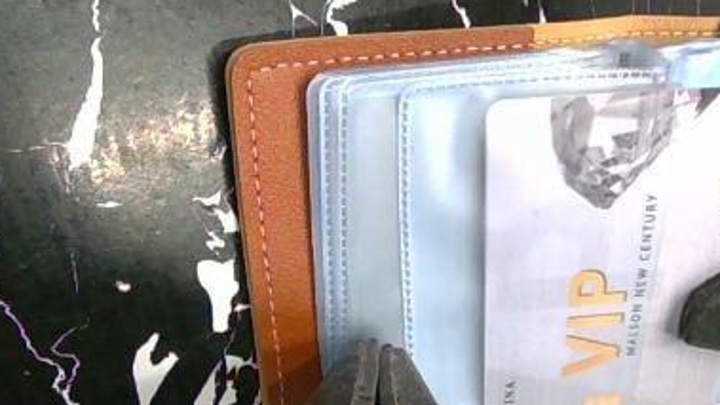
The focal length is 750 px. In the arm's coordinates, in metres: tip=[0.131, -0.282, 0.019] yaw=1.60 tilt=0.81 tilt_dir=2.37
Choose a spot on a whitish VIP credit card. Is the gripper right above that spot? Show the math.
Whitish VIP credit card: pixel (624, 194)
Going straight down, the gripper lands at: (345, 345)
Gap right in the picture ≈ 0.040 m
Gap up in the picture ≈ 0.034 m
Picture right, in the arm's axes = (cos(yaw), sin(yaw)) = (cos(1.60), sin(1.60)) = (-0.029, 1.000)
Picture up, in the arm's axes = (-sin(yaw), cos(yaw)) = (-1.000, -0.029)
Move = gap right * picture right + gap up * picture up = 0.040 * (-0.029, 1.000) + 0.034 * (-1.000, -0.029) = (-0.035, 0.039) m
Goal = tip + move = (0.131, -0.282) + (-0.035, 0.039) = (0.096, -0.243) m
Length of the move = sqrt((-0.035)^2 + 0.039^2) = 0.052 m
Lined up (within 0.02 m)? 0.052 >= 0.02, so no
